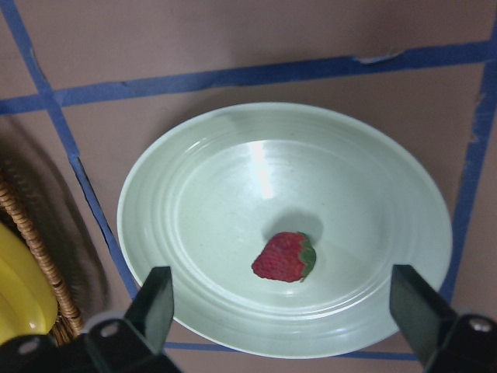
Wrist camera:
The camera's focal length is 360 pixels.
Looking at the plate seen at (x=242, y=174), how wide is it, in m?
0.190 m
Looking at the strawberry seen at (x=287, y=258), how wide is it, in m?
0.034 m
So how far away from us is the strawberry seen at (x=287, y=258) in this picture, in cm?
21.2 cm
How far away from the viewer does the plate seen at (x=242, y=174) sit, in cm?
21.0 cm
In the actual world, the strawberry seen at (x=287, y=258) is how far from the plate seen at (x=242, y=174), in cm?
5.5 cm
